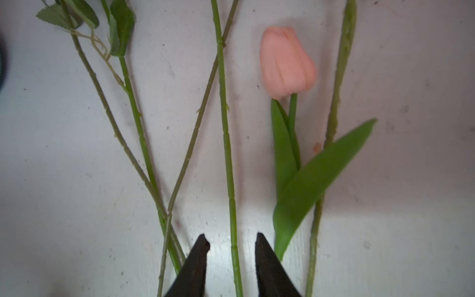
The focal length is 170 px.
Query: How far is the thin stem at (x=235, y=253) from me, looking through this camera (mm)?
Result: 146 mm.
Query: Work out how far the peach tulip at (x=287, y=66) is from the thin stem at (x=235, y=253). Report lengths in mm.
Result: 146 mm.
Query: How long is the peach tulip at (x=287, y=66) from one end to the other (mm)?
Result: 45 mm.
Query: The peach tulip at (x=287, y=66) — depth (mm)?
Result: 111 mm.
